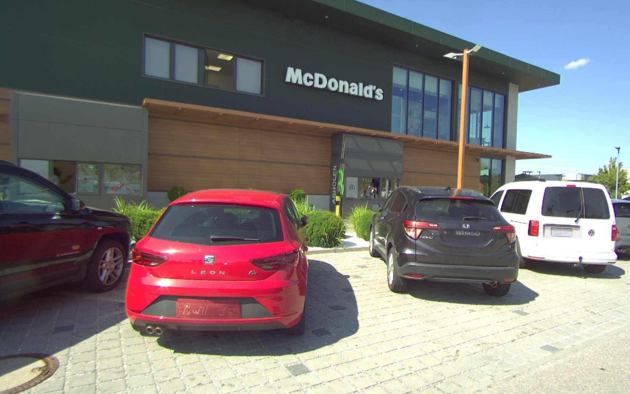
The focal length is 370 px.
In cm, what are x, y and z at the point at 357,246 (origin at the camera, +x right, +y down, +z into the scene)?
(103, 114, 883)

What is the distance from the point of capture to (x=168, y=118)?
14.0 m

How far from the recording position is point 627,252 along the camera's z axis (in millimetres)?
9716

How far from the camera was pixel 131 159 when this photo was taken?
12445 mm

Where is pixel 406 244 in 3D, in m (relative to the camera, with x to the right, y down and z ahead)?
(1.27, 0.63, 5.09)

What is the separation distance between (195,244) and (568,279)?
21.9ft

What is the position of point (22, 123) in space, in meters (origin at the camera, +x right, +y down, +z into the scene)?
(-8.59, -2.08, 11.00)

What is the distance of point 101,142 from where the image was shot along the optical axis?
12.0 m

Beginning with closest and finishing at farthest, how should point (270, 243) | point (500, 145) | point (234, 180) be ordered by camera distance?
point (270, 243) → point (234, 180) → point (500, 145)

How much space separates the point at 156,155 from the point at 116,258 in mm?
9520

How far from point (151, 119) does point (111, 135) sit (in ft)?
6.33

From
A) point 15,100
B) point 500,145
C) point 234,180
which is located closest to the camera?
point 15,100

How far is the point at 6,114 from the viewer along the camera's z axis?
11.7 m

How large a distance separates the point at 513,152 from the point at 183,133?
21.0 meters

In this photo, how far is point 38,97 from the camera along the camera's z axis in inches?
438

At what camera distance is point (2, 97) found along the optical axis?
11.6 meters

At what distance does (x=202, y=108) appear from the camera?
13.5 metres

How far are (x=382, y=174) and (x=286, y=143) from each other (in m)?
4.99

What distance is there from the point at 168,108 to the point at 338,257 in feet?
31.1

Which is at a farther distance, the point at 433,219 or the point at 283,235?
the point at 433,219

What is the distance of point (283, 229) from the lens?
356 centimetres

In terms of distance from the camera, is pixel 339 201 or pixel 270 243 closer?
pixel 270 243

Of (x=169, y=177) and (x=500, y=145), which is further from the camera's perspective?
(x=500, y=145)
